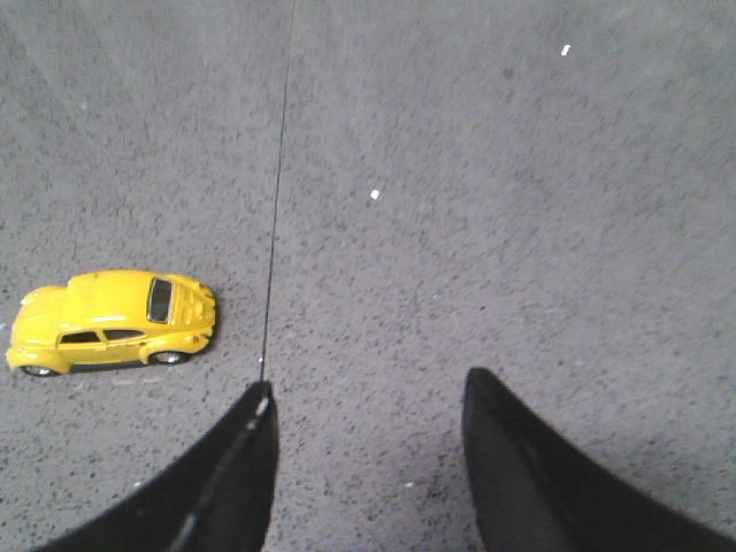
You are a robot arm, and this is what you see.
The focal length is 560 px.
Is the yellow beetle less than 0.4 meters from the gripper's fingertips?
yes

